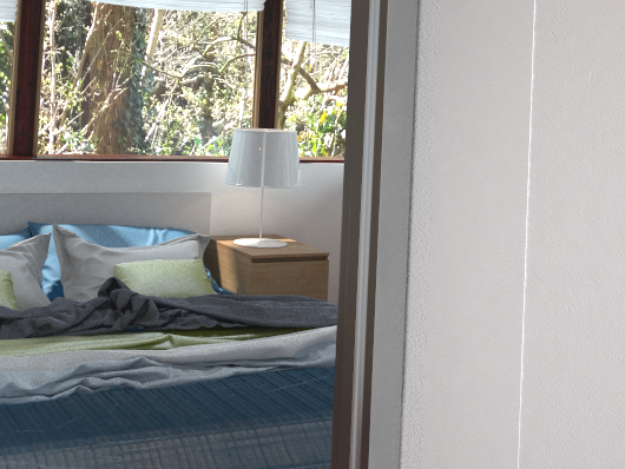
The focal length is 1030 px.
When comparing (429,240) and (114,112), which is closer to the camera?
(429,240)

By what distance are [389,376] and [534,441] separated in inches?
10.0

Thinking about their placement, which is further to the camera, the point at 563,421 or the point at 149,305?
the point at 149,305

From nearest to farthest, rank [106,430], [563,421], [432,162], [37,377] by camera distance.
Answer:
[563,421] < [432,162] < [106,430] < [37,377]

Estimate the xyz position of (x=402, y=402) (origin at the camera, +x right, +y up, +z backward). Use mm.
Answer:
(116, -212, -1405)

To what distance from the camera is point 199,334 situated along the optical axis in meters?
4.11

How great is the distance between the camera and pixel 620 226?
1.04 m

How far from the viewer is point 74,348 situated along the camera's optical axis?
375 centimetres

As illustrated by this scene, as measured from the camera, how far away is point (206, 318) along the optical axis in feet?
13.6

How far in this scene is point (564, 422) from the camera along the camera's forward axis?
1135 millimetres

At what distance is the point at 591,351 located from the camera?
1092 mm

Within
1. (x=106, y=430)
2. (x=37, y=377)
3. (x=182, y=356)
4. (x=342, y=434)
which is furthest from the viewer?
(x=182, y=356)

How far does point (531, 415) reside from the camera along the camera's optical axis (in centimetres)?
118

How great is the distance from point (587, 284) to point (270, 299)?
11.2 feet

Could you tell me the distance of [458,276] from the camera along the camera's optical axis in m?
1.29

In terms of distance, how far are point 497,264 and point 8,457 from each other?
2114mm

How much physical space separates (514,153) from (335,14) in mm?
4871

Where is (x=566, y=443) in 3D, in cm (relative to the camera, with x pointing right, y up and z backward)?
(26, -21, -113)

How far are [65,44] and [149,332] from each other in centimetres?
191

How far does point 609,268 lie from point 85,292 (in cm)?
382

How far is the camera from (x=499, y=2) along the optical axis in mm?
1185

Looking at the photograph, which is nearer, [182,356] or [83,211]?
[182,356]

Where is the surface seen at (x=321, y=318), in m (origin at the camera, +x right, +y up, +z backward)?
(0.03, -0.32, -4.24)
